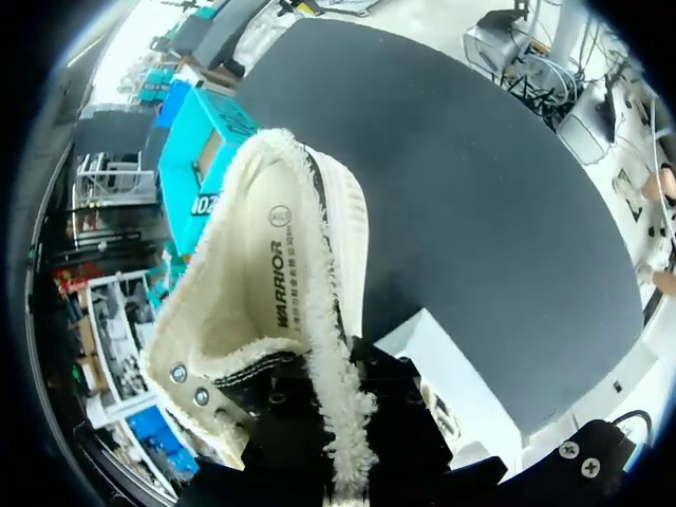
Prompt: Could you figure out which of the surface at (467, 401) and the surface at (465, 277) is farther away? Reply in plain English.
Response: I'd go with the surface at (465, 277).

Prompt: Could you figure out which of the surface at (444, 332) and the surface at (235, 116) is farther away? Reply in plain English.
Response: I'd go with the surface at (235, 116).

Prompt: Could you figure out which of the surface at (177, 222) and the surface at (202, 157) is farther away? Reply in plain English.
Response: I'd go with the surface at (202, 157).

Prompt: Less than 18 centimeters between the lens and the surface at (249, 258)?
Response: Yes.

Prompt: Length of the straight line joining the surface at (444, 332) and the surface at (249, 258)? Reply in plain English.
Response: Just about 30.7 centimeters.

